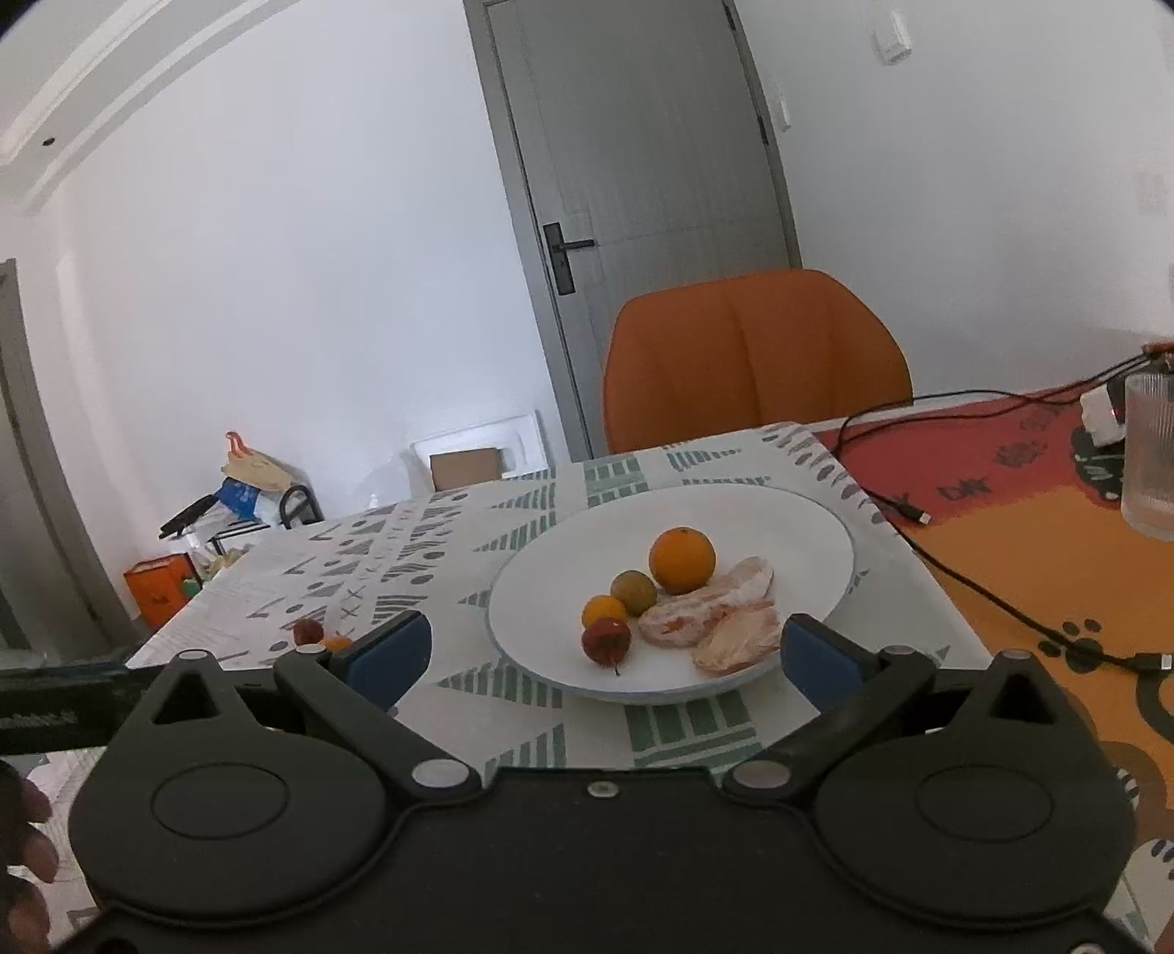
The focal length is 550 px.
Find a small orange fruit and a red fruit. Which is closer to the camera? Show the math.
Small orange fruit: pixel (682, 558), depth ≈ 31.6 cm
Red fruit: pixel (609, 637), depth ≈ 27.2 cm
Depths: 27.2 < 31.6
Closer: red fruit
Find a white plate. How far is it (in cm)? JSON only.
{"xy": [544, 588], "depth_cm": 33.3}
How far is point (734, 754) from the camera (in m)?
0.212
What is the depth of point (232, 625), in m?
0.413
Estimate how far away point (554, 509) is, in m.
0.493
